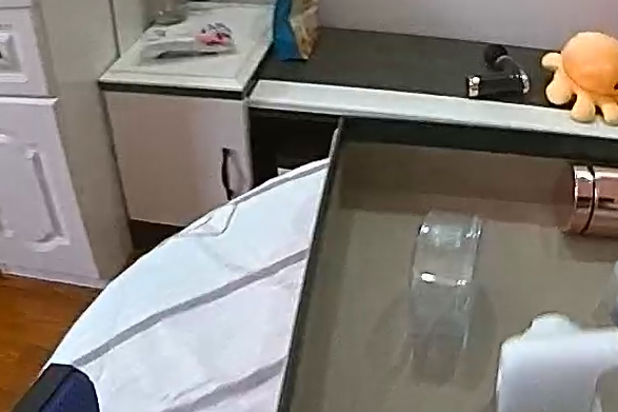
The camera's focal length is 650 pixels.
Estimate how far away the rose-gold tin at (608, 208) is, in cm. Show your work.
Actual size ~ 4.3 cm
Edges: (606, 237), (612, 169)
Size in pixels = sqrt((612 - 606)**2 + (237 - 169)**2) = 68 px
Depth = focal length * actual size / size in pixels = 650 * 4.3 / 68 = 41.1 cm
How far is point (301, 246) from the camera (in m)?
0.39
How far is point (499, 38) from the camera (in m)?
1.43
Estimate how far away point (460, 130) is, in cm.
41.1
